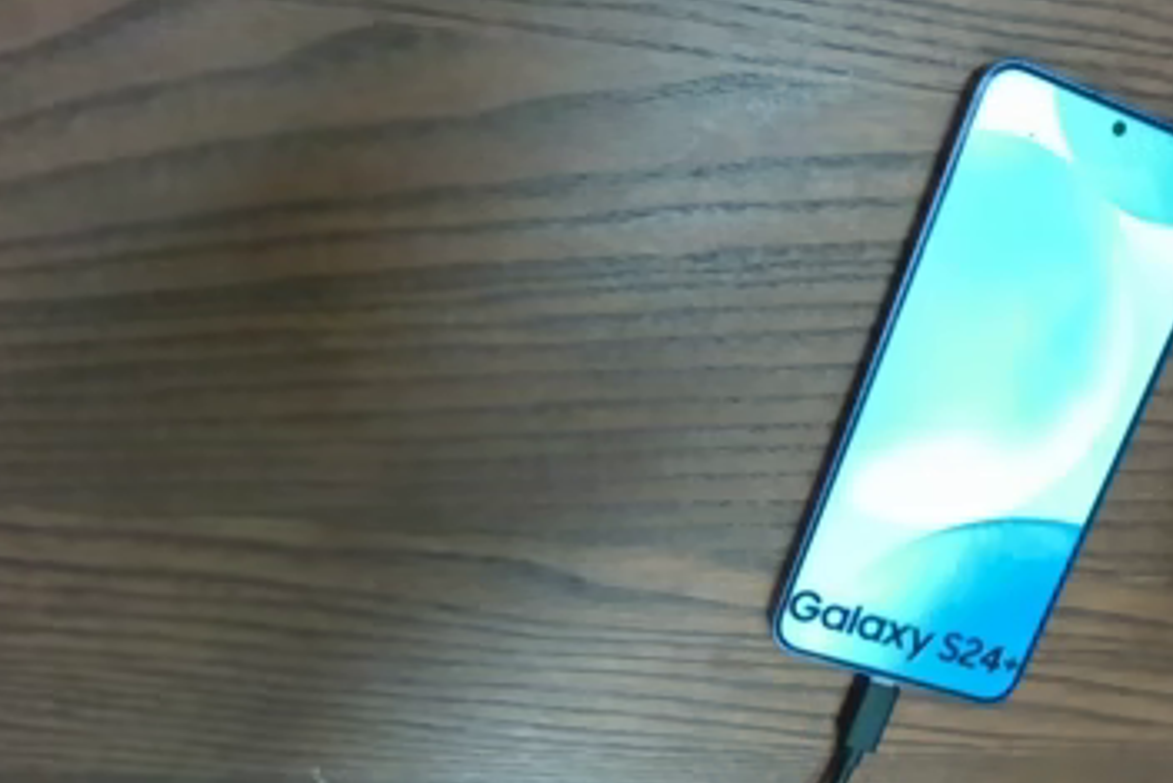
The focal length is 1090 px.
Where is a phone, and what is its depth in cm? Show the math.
Position in the image: (1081, 204)
Opposite edges: (871, 672), (1121, 108)
Size in pixels = sqrt((1121 - 871)^2 + (672 - 108)^2) = 617 px
Real size: about 16.1 cm
Depth = focal length * real size / size in pixels = 1090 * 16.1 / 617 = 28.4 cm
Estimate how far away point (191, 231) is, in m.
0.254
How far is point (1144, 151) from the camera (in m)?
0.272
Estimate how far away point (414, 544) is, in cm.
28.5
